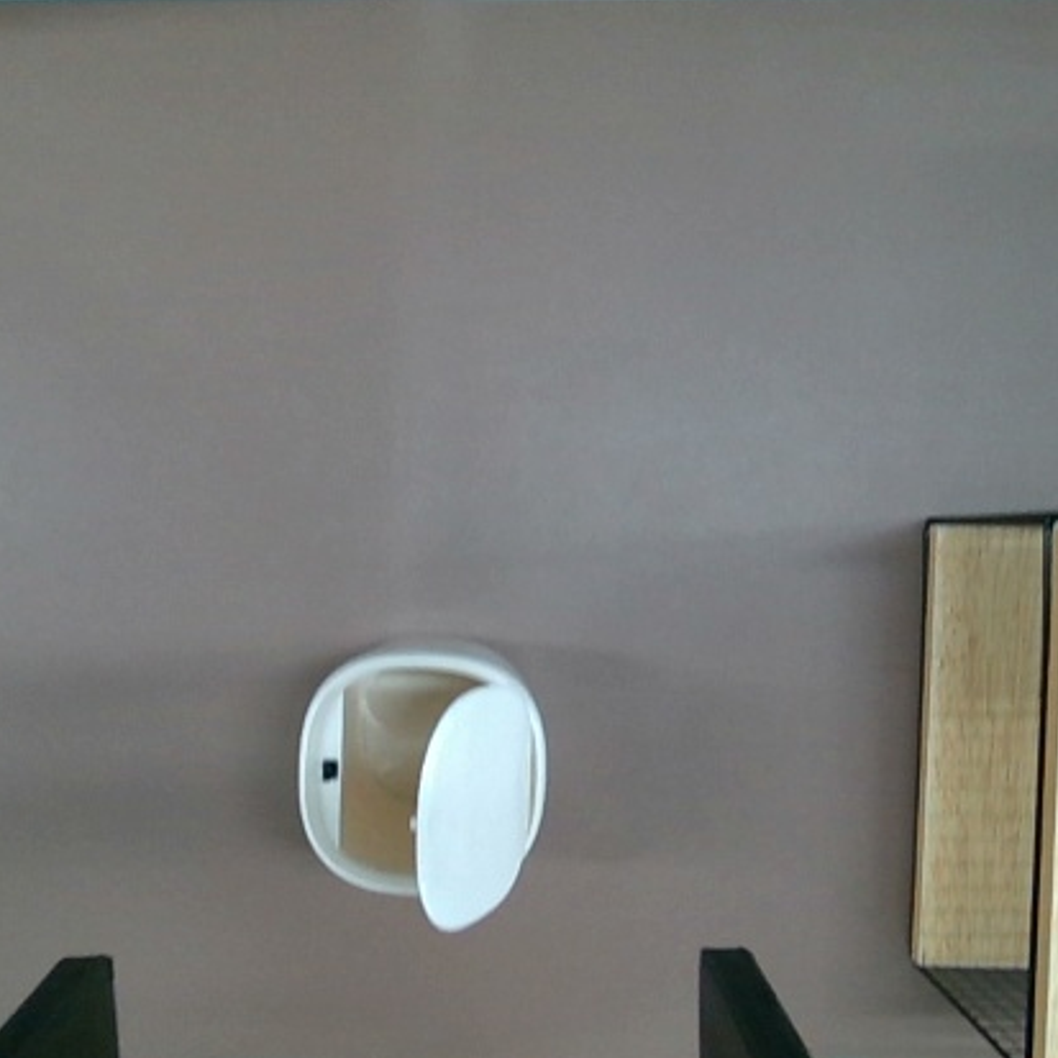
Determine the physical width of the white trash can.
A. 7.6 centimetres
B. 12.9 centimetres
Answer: B
